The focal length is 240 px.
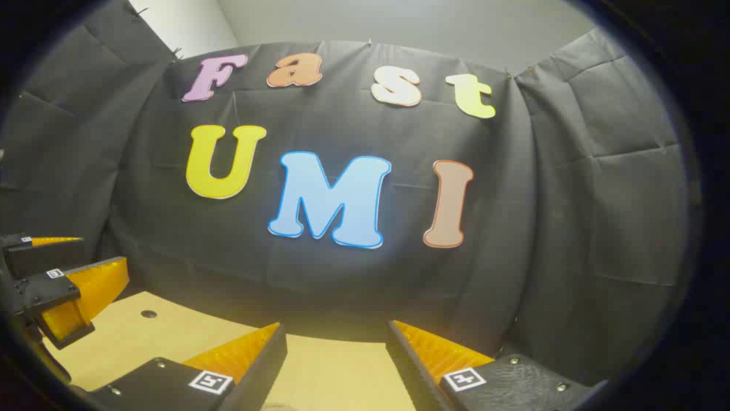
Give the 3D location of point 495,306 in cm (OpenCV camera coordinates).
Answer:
(41.5, 34.4, 59.6)

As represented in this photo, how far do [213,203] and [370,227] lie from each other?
48.4 centimetres

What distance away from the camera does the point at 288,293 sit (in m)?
0.602

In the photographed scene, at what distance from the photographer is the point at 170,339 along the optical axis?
39.2cm

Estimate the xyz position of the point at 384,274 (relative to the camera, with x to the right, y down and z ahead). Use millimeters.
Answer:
(57, 210, 613)

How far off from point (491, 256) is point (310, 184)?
582 mm

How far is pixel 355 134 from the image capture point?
68.3 centimetres

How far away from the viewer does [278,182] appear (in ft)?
2.133

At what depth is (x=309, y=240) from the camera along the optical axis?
2.046 ft

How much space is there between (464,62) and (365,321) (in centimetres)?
112.2

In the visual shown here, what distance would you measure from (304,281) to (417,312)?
33.5 cm

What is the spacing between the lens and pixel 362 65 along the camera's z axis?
28.17 inches

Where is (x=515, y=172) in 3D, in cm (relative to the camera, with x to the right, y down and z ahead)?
(51.8, -13.3, 69.0)

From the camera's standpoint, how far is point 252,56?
0.685 meters

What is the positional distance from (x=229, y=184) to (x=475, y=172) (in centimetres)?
76.1

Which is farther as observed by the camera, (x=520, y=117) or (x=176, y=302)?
(x=520, y=117)

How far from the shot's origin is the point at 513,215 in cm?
66.2

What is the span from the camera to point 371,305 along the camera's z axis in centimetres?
60.5

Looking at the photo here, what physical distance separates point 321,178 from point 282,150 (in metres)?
0.160
